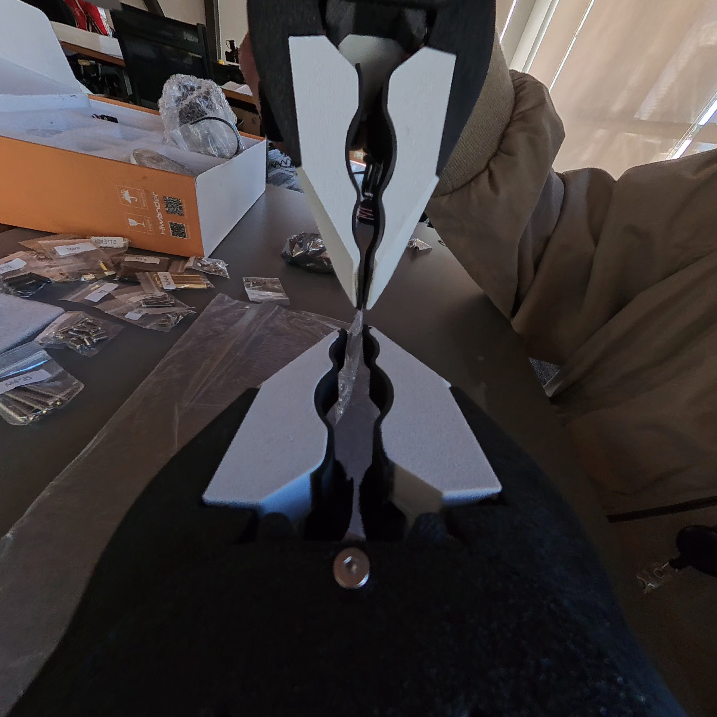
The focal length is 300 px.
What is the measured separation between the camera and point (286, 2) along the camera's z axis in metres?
0.105

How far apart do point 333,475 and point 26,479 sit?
0.527 feet

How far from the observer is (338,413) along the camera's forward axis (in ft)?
0.721

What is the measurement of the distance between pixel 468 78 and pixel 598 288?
0.900 ft

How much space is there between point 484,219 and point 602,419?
0.213 m

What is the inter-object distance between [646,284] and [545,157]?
0.152 m

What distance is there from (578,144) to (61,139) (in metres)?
3.697

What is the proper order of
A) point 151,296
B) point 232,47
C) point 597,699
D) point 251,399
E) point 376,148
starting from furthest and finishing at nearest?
point 232,47, point 151,296, point 376,148, point 251,399, point 597,699

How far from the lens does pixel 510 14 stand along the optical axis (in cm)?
385.6

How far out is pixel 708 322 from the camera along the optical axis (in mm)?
225

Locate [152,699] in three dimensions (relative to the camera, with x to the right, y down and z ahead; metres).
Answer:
(-0.026, 0.042, 0.038)

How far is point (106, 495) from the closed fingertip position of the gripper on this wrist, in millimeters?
158

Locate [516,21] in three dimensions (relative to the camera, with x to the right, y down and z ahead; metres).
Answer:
(2.051, -4.376, 3.902)

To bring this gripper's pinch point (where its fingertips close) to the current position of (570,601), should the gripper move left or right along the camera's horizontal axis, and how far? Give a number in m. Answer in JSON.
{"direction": "right", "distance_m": 0.035}

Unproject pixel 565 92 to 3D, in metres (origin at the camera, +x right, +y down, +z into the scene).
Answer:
(2.026, -2.604, 2.949)

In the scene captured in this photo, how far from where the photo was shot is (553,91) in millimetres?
3129

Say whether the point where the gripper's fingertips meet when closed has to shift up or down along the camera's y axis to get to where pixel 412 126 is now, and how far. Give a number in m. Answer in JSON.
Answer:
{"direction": "up", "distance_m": 0.079}

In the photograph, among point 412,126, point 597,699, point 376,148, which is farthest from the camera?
point 376,148

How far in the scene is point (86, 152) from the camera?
1.169 feet

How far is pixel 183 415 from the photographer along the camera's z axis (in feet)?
0.661

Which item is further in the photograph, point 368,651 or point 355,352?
point 355,352

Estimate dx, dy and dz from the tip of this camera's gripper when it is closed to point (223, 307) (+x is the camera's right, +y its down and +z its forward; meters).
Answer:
(-0.131, -0.036, 0.141)

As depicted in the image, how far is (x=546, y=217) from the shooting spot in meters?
0.314

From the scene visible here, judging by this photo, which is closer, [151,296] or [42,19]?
[151,296]

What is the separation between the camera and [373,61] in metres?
0.128

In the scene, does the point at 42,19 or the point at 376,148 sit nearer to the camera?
the point at 376,148

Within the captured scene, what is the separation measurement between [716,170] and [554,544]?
14.26 inches
